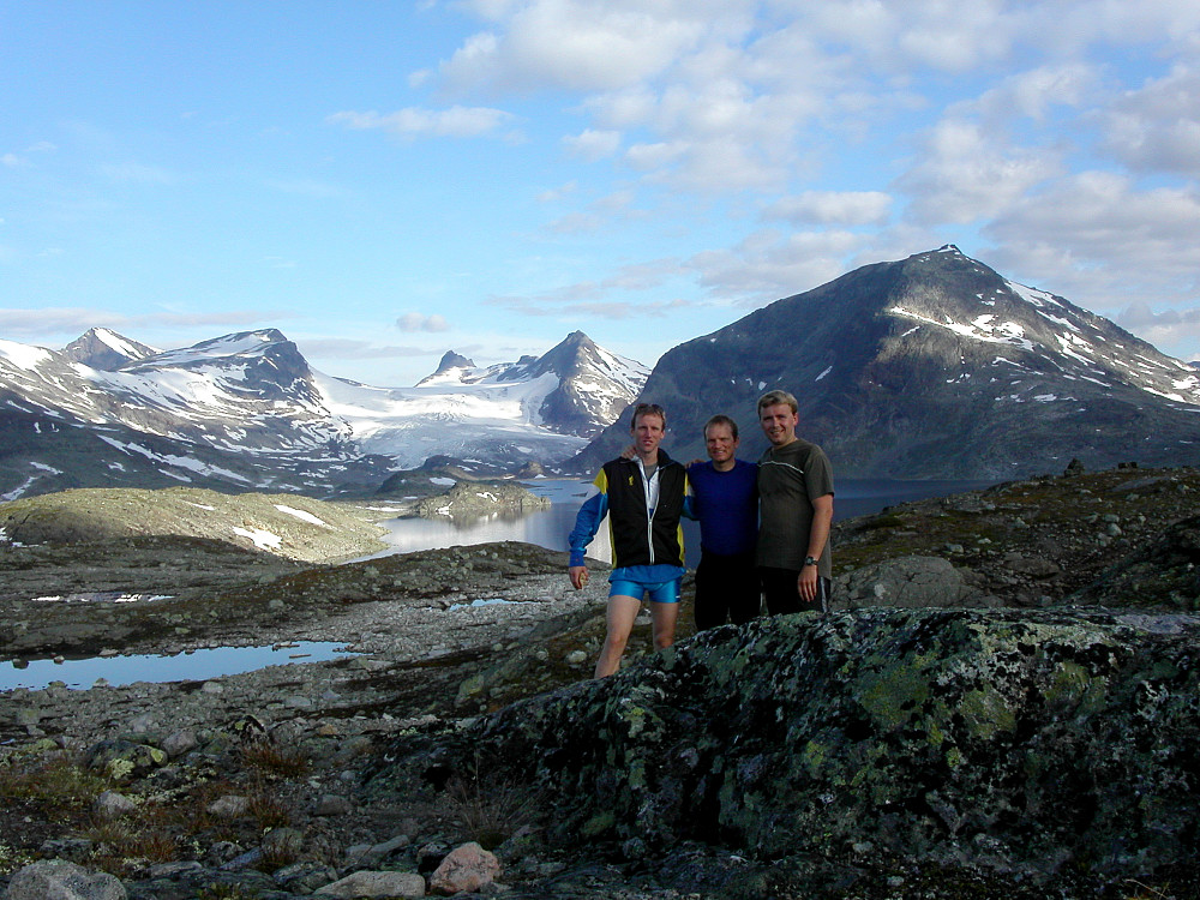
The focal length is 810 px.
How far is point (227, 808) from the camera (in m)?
6.805
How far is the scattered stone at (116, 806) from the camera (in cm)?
689.5
